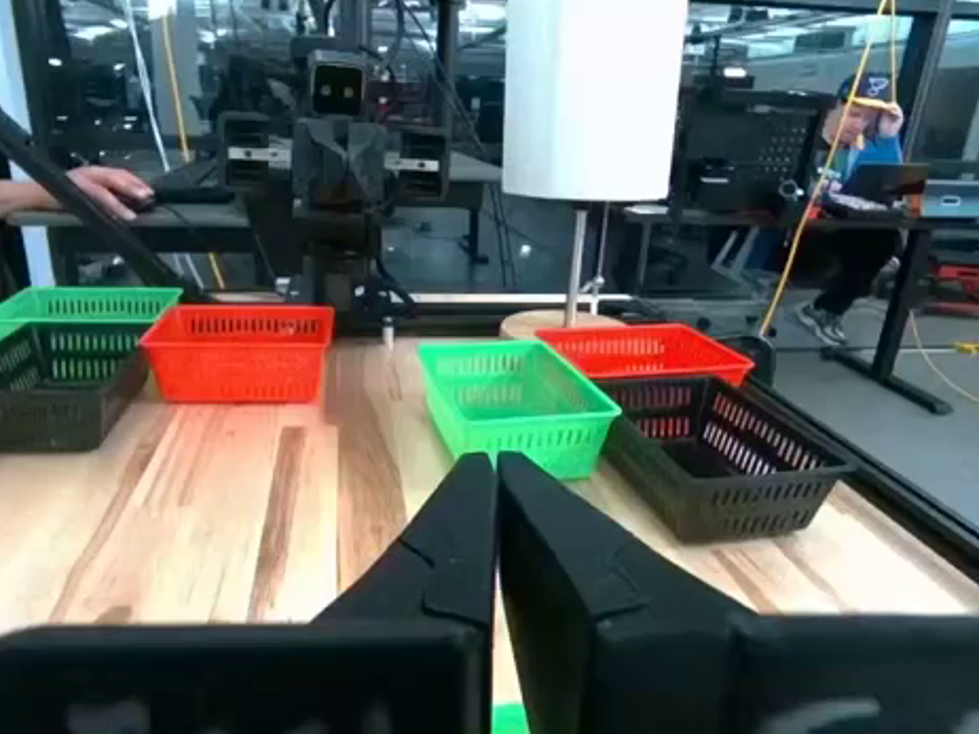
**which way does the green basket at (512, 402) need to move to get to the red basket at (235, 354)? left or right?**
left

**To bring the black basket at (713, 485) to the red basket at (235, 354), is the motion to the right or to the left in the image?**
left

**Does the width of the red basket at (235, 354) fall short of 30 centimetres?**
Yep

